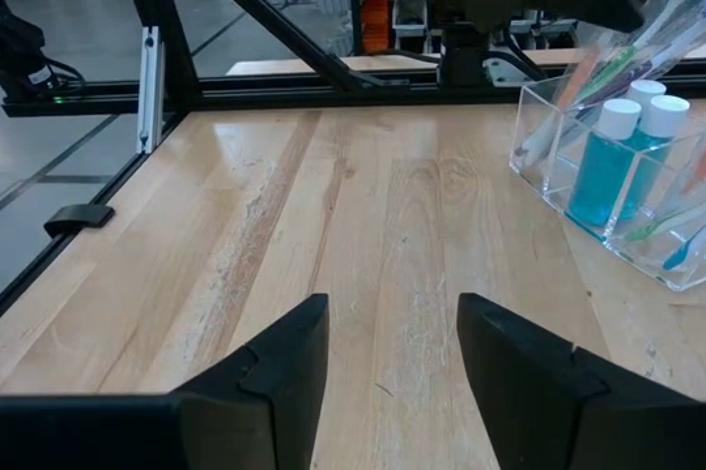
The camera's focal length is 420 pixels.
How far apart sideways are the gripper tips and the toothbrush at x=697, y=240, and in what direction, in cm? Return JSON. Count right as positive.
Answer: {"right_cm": 20.6}
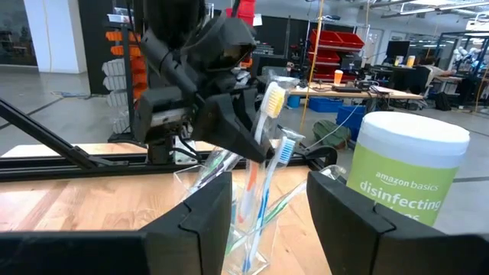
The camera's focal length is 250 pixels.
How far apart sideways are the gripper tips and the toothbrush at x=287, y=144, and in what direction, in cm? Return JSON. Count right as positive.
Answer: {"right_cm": 3.1}
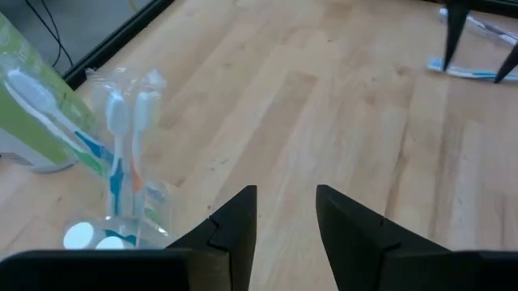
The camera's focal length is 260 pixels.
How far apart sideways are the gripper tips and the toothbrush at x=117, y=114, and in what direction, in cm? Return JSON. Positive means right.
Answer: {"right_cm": -11.2}
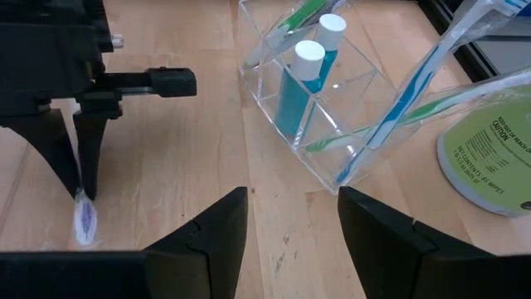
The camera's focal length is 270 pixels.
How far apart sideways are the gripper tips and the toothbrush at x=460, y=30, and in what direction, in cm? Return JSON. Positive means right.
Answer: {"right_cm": 8.8}
